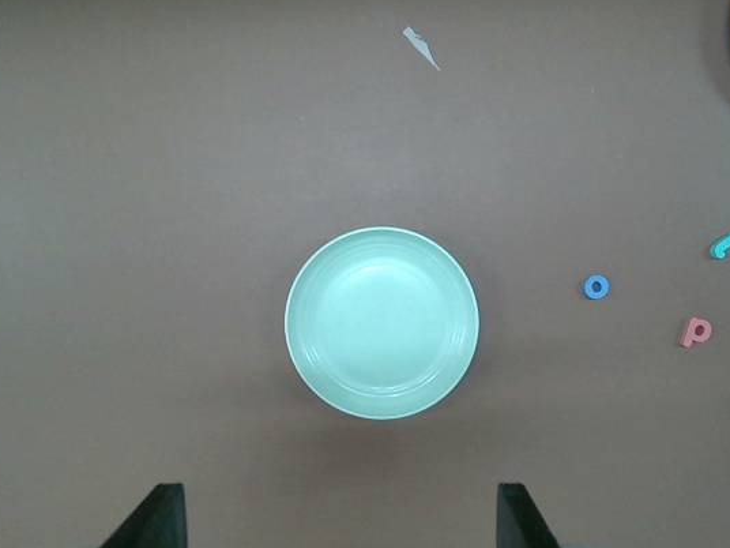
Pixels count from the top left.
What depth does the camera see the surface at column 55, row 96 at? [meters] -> Estimated at 0.561 meters.
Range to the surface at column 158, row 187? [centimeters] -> 56.2 centimeters from the camera.
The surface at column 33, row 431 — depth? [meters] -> Depth: 0.579 meters.
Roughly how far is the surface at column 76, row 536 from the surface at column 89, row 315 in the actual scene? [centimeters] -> Approximately 25.1 centimeters.
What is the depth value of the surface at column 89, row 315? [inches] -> It's roughly 22.5 inches from the lens.
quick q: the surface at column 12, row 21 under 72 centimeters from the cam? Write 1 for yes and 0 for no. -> 1
